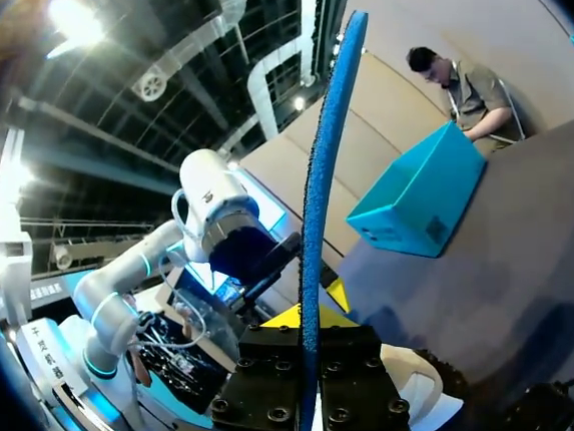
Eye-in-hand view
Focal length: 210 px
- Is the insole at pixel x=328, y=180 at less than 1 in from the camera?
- no
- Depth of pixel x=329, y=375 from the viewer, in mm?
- The depth is 58 mm.
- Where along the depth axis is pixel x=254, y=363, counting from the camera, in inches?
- Looks like 2.6 in.
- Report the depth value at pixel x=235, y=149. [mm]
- Maybe 6317 mm.
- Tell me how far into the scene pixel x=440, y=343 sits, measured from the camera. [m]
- It's roughly 0.181 m from the lens.
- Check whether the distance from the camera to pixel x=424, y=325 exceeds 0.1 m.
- yes
